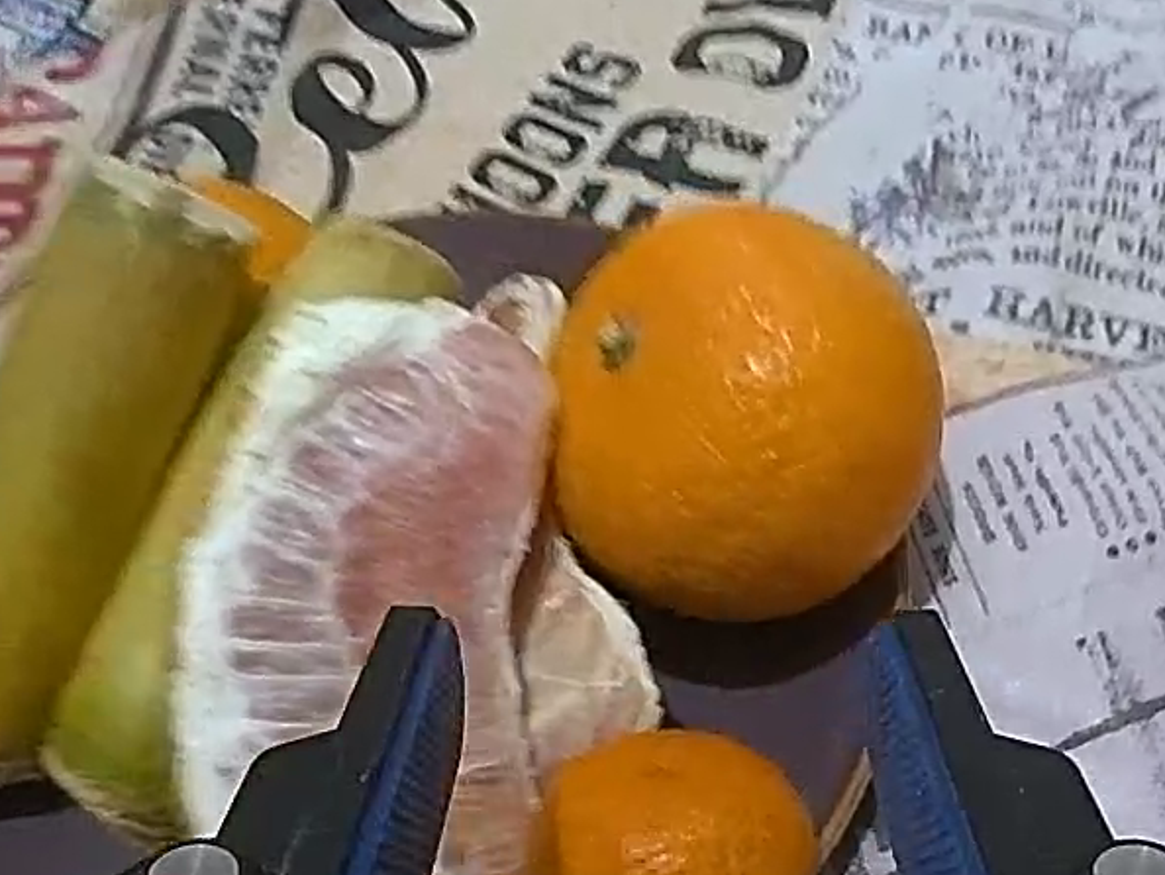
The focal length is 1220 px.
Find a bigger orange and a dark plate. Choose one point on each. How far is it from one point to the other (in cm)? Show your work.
Bigger orange: at (748, 375), depth ≈ 17.1 cm
Dark plate: at (6, 854), depth ≈ 17.9 cm
Gap in the image plane ≈ 15.3 cm
Depth gap = 17.9 - 17.1 = 0.8 cm
Distance = sqrt(gap in the image plane^2 + depth gap^2) = sqrt(15.3^2 + 0.8^2) = 15.3 cm
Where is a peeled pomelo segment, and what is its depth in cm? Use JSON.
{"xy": [389, 456], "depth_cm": 17.1}
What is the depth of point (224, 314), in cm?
19.3
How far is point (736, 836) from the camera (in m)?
0.139
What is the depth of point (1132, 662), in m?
0.187
